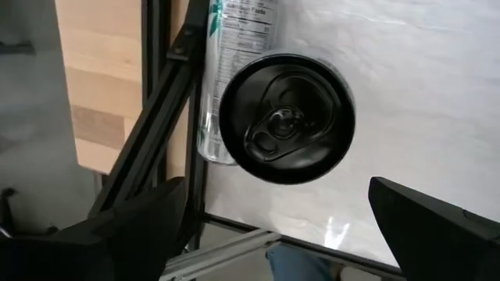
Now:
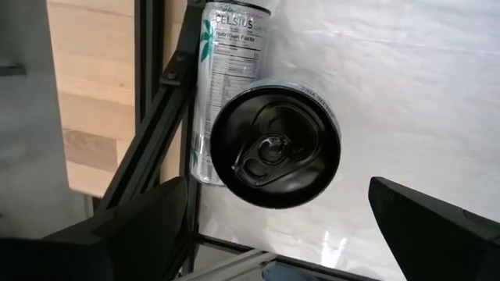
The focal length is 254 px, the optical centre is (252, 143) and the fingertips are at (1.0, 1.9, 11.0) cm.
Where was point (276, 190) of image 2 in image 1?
[286, 165]
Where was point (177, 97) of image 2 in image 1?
[185, 73]
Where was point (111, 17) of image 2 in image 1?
out of view
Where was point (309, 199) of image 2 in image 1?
[319, 176]
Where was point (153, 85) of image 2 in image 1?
[160, 62]
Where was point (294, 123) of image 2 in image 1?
[307, 94]
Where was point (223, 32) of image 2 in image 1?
[232, 4]
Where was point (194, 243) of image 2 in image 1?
[200, 222]
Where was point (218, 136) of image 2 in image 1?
[227, 108]
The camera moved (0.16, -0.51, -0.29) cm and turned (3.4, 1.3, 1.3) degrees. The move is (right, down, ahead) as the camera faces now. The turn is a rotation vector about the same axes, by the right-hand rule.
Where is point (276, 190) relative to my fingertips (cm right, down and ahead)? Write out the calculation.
Same point in image 1: (286, 165)
Lens distortion: small, but the point shifts too little to triangulate reliably
Depth by eye ≈ 11.3 cm
Right of the camera = (x − centre x) × depth ÷ focal length = (276 − 252) × 11.3 ÷ 254 = 1.1 cm
Down from the camera = (y − centre y) × depth ÷ focal length = (190 − 143) × 11.3 ÷ 254 = 2.1 cm
Offset = (right, down, depth) − fingertips = (1.1, 2.1, 11.3) − (1.0, 1.9, 11.0) = (0.1, 0.2, 0.3) cm
Between the fingers? yes
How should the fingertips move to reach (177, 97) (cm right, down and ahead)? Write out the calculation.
Same point in image 1: (185, 73)
Lens distortion: small
With the camera's turn undone = (185, 73) rotated by (-3.4, -1.3, -1.3) degrees = (178, 90)
Parallax in y = 90 − 97 = -7 px, too small to triangulate
Depth by eye ≈ 20.8 cm
Right of the camera = (x − centre x) × depth ÷ focal length = (177 − 252) × 20.8 ÷ 254 = -6.1 cm
Down from the camera = (y − centre y) × depth ÷ focal length = (97 − 143) × 20.8 ÷ 254 = -3.8 cm
Offset = (right, down, depth) − fingertips = (-6.1, -3.8, 20.8) − (1.0, 1.9, 11.0) = (-7.1, -5.7, 9.8) cm
Between the fingers? no
